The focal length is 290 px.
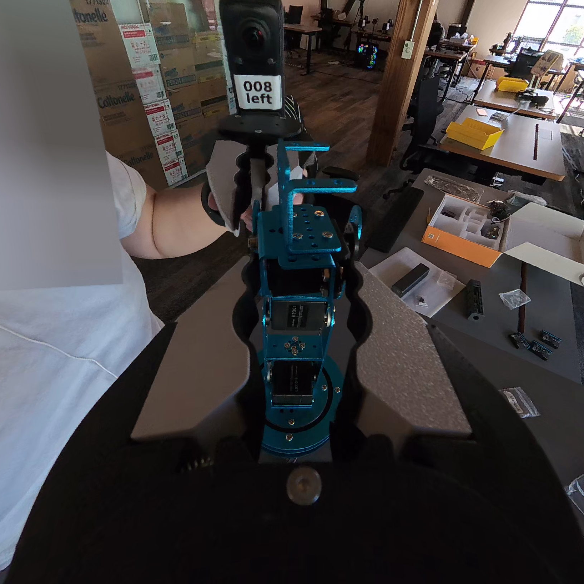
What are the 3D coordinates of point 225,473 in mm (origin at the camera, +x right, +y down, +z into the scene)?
(-12, 33, 54)

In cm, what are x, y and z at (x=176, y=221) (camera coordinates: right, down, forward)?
(-16.4, -10.2, 42.1)

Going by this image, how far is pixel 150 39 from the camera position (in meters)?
2.140

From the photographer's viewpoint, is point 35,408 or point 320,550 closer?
point 320,550

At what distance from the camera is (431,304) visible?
96.0 centimetres

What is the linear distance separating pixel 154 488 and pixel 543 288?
1398 mm

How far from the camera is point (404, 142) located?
3764 millimetres

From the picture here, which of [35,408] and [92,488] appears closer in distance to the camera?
[92,488]

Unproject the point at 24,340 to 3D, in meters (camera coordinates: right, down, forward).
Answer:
(-0.222, 0.040, 0.256)

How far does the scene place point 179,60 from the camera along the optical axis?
238.0 centimetres

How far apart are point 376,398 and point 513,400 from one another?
1.479 ft

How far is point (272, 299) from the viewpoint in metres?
0.139

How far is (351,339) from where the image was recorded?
1.486 feet

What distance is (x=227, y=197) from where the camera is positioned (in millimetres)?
177

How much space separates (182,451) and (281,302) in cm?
8.5

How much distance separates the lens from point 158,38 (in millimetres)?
2185

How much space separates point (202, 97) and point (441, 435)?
3.333 metres

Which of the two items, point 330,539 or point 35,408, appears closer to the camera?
point 330,539

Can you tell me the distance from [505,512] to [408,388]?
2.7 cm

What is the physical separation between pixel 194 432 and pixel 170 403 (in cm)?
1.0

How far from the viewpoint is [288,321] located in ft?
0.491
